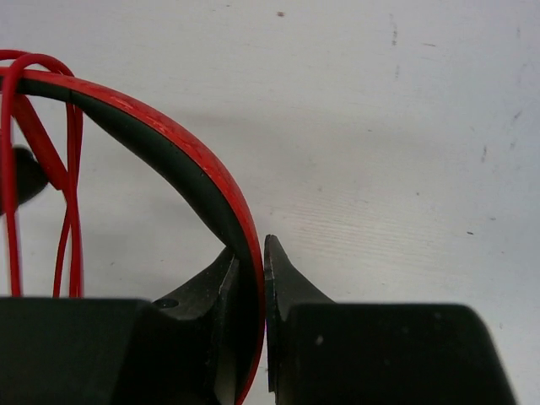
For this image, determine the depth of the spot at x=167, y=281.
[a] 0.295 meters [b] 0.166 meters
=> [a] 0.295 meters
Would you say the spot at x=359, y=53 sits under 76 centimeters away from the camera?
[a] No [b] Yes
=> [b] Yes
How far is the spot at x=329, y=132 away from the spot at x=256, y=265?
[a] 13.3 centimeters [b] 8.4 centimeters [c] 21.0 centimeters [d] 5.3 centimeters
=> [c] 21.0 centimeters
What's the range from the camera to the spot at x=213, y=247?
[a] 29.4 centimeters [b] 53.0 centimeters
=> [a] 29.4 centimeters
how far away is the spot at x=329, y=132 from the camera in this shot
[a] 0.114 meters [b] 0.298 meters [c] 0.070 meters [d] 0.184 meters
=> [b] 0.298 meters
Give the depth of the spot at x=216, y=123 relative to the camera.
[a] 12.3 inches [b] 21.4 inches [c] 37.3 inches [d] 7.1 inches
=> [a] 12.3 inches
